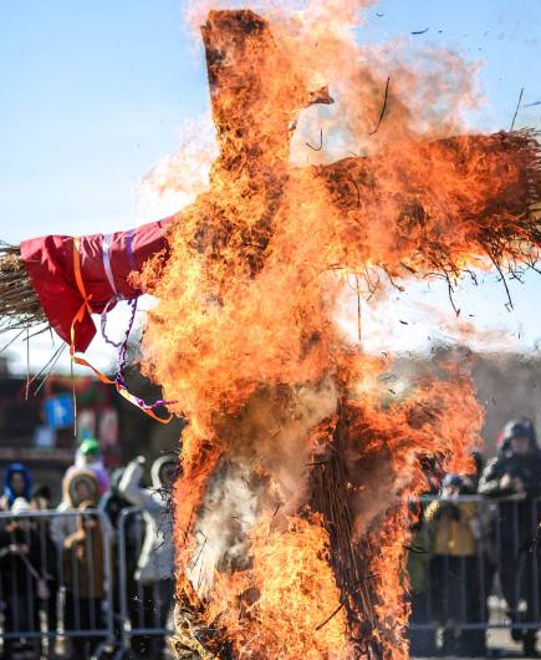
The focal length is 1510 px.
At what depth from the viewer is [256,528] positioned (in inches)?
241

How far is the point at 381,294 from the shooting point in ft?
20.4

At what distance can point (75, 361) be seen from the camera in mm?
6742

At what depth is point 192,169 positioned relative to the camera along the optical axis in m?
6.30

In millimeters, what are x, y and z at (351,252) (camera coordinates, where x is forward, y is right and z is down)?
(6105, 326, -314)

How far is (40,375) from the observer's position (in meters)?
6.78

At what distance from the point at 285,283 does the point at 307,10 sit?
1.14 metres

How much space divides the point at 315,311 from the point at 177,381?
0.64 metres

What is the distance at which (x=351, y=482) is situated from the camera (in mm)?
6302

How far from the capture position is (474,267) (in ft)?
20.3

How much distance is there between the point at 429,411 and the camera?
6.36m

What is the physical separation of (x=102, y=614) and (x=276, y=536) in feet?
26.2

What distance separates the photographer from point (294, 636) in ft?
19.9

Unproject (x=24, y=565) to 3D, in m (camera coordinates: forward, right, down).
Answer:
(13.94, -2.27, 2.17)

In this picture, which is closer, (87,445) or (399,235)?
(399,235)

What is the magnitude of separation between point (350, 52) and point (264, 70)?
1.18 ft

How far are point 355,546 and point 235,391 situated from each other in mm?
812

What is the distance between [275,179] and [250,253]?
0.31 metres

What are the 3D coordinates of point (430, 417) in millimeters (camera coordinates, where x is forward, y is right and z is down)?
(6363, 676, 370)

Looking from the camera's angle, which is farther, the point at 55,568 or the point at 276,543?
the point at 55,568
